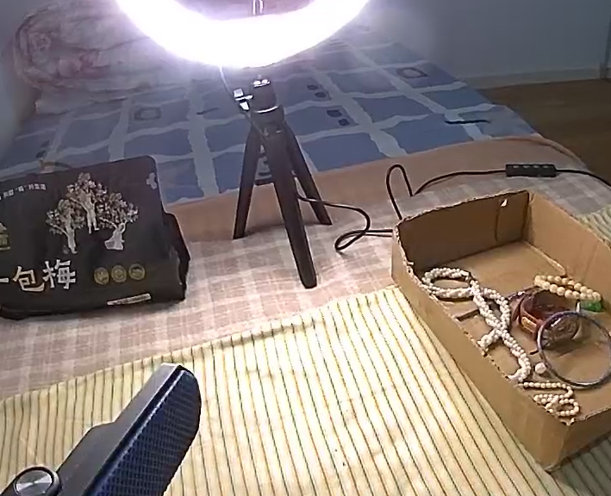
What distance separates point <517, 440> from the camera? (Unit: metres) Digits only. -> 0.348
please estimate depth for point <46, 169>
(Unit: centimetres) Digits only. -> 88.6
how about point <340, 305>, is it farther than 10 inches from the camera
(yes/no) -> yes
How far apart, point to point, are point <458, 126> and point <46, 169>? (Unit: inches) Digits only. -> 29.1
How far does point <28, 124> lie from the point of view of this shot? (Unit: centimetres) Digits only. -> 111.5
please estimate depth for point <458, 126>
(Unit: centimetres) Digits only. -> 84.8
